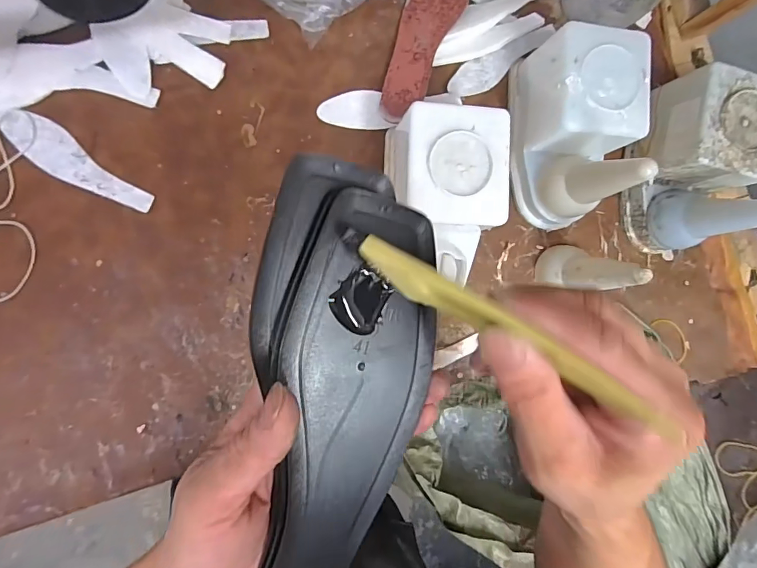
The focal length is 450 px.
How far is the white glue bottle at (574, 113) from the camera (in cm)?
48.4
